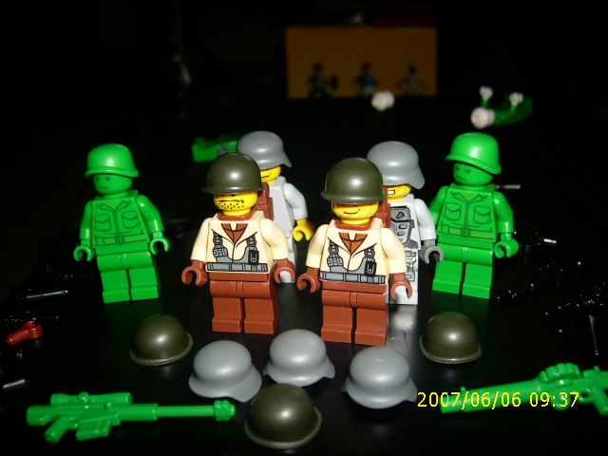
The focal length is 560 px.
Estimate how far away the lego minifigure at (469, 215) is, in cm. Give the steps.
Edge pixels: (471, 132), (477, 298)
Actual size: about 4.3 cm
Apparent size = sqrt((477 - 471)^2 + (298 - 132)^2) = 166 px
Depth = focal length * actual size / apparent size = 560 * 4.3 / 166 = 14.5 cm
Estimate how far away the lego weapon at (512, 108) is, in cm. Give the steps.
Edge pixels: (472, 111), (532, 111)
Actual size: about 3.7 cm
Apparent size = 532 - 472 = 60 px
Depth = focal length * actual size / apparent size = 560 * 3.7 / 60 = 34.5 cm
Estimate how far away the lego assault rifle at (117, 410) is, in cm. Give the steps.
Edge pixels: (26, 421), (230, 402)
Actual size: about 4.0 cm
Apparent size = sqrt((230 - 26)^2 + (421 - 402)^2) = 205 px
Depth = focal length * actual size / apparent size = 560 * 4.0 / 205 = 10.9 cm
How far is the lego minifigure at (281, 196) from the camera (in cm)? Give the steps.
Edge pixels: (238, 141), (296, 264)
Actual size: about 3.8 cm
Apparent size = sqrt((296 - 238)^2 + (264 - 141)^2) = 136 px
Depth = focal length * actual size / apparent size = 560 * 3.8 / 136 = 15.6 cm
